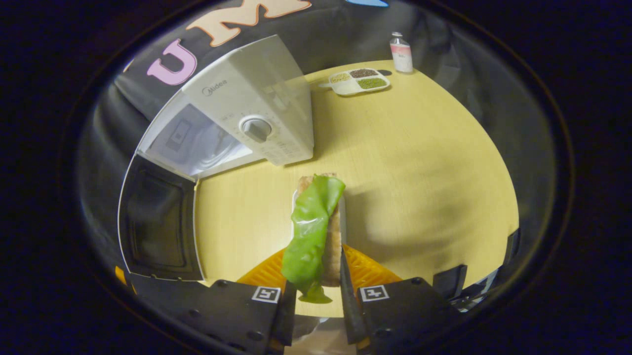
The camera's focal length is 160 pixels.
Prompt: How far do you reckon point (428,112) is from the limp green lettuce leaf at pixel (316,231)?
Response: Roughly 34.6 centimetres

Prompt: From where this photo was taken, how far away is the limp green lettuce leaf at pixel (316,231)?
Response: Roughly 10.7 centimetres

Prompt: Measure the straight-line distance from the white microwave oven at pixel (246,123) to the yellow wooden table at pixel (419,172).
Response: Roughly 26.8 centimetres

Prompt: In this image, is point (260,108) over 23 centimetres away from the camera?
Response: No

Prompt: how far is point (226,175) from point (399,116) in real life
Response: Roughly 44.7 centimetres

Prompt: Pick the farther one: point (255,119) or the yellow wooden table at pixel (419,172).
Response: The yellow wooden table at pixel (419,172)

